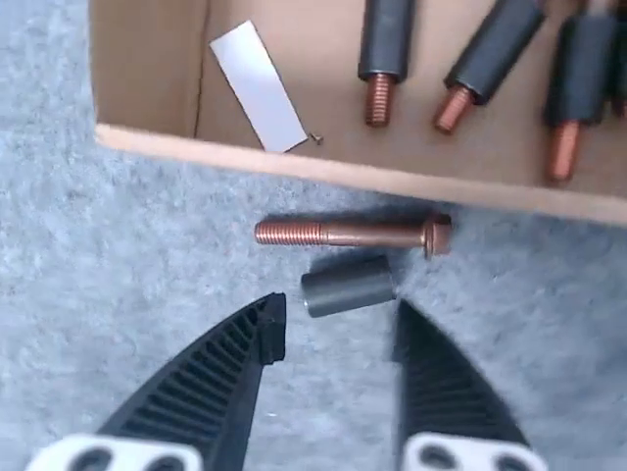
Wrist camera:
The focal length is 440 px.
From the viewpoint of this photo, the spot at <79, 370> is 7.7 inches away.
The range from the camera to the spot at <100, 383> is 7.7 inches.
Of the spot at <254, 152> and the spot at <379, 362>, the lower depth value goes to the spot at <254, 152>.
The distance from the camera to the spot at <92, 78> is 4.6 inches.
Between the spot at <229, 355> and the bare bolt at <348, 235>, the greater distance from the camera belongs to the bare bolt at <348, 235>.
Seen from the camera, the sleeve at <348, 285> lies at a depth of 6.5 inches.
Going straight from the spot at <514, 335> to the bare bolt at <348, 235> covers 3.1 inches.
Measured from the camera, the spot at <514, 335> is 6.9 inches away.
